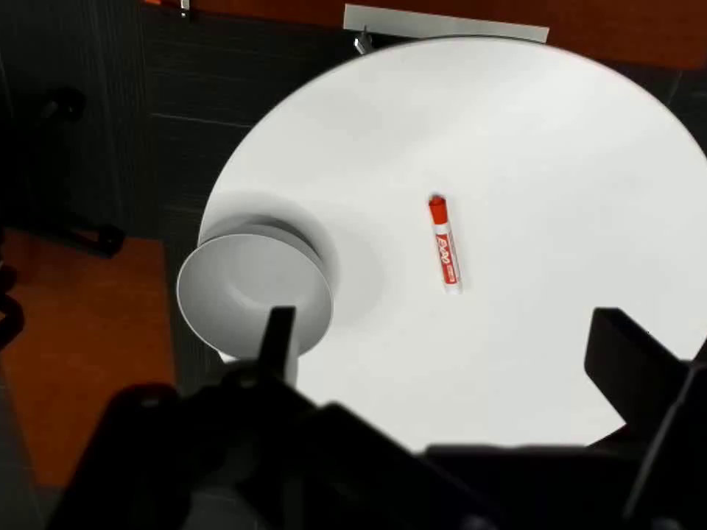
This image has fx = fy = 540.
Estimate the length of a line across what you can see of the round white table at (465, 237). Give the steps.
Actual span ~ 57.8 cm
Endpoints: (247, 134), (699, 348)
Apparent span = sqrt((699 - 247)**2 + (348 - 134)**2) = 500 px
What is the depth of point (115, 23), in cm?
117.9
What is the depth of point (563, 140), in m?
0.529
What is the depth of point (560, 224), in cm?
57.4
